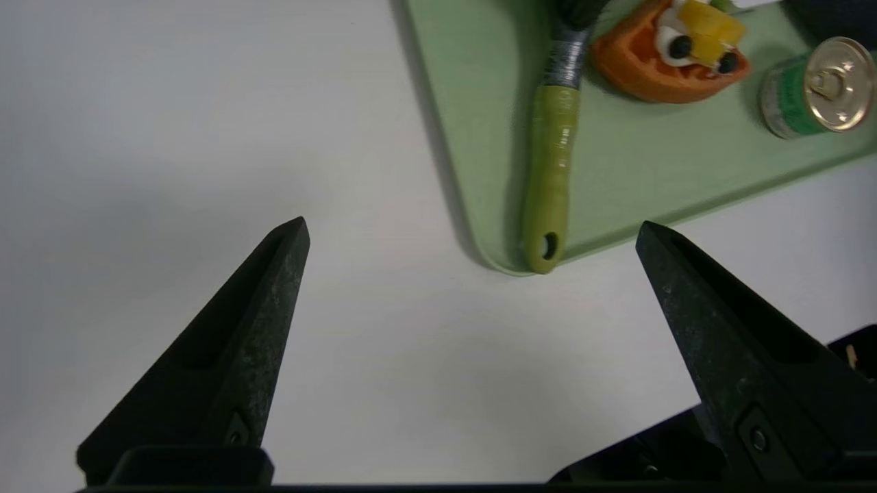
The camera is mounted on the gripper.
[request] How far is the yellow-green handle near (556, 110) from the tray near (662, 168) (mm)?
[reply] ~106 mm
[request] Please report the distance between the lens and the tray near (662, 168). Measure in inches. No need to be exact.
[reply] ~12 in
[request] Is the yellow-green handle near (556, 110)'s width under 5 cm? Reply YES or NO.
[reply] YES
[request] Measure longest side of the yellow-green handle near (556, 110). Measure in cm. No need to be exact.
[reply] ~11 cm
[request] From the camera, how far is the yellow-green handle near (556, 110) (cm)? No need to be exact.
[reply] ~27 cm
